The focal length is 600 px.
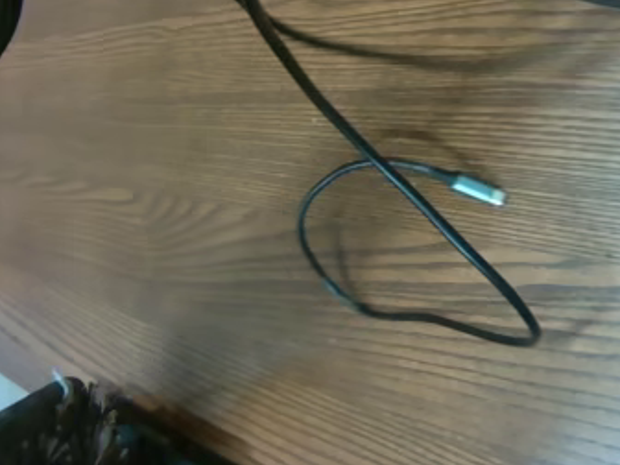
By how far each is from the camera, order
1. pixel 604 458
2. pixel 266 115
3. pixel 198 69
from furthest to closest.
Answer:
pixel 198 69
pixel 266 115
pixel 604 458

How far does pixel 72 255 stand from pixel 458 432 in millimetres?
502

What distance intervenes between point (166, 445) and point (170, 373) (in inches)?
2.61

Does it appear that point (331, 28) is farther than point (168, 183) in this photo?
No

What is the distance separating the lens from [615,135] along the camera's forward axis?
0.277 m

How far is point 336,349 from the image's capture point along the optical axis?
420 millimetres

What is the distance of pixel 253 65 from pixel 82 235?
32.0 centimetres

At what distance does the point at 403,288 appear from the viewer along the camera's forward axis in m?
0.376

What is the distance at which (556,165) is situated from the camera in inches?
11.78

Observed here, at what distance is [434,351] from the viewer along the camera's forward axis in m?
0.361

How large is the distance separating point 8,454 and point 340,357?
0.349 metres

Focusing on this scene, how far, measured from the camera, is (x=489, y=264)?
33.1 centimetres

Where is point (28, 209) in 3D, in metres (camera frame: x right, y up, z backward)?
(-0.341, 0.030, -0.788)

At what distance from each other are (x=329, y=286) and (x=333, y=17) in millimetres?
188

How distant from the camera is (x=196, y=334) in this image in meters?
0.537

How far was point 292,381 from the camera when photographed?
0.452 metres

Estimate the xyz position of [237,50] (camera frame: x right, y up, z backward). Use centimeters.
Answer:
(-5.7, 14.7, -48.6)

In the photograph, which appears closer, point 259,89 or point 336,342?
point 336,342

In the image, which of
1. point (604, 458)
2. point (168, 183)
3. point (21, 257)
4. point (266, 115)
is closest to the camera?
point (604, 458)

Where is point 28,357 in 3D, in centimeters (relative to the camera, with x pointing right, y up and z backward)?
(-33.9, -15.0, -79.5)

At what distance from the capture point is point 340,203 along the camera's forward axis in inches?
16.20

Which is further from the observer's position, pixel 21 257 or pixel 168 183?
pixel 21 257

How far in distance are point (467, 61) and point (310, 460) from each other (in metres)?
0.296
